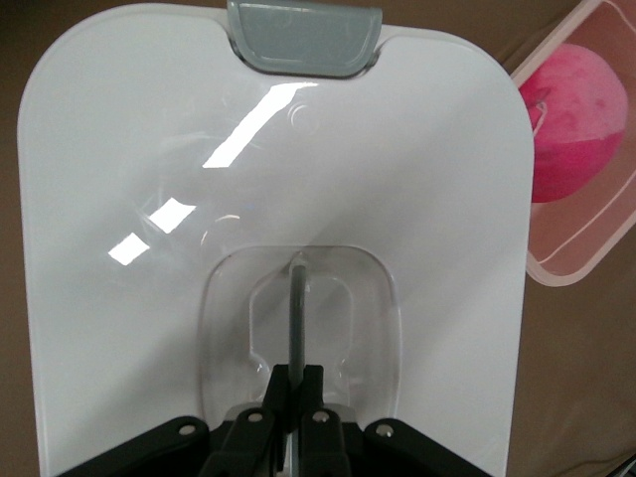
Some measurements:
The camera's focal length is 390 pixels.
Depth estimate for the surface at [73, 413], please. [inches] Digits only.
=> 6.5
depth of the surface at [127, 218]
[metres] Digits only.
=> 0.166
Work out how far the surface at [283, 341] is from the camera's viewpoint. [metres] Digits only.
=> 0.185
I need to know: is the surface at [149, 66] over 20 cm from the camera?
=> no
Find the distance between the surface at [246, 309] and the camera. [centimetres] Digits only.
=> 18.1
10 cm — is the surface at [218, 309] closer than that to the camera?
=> no
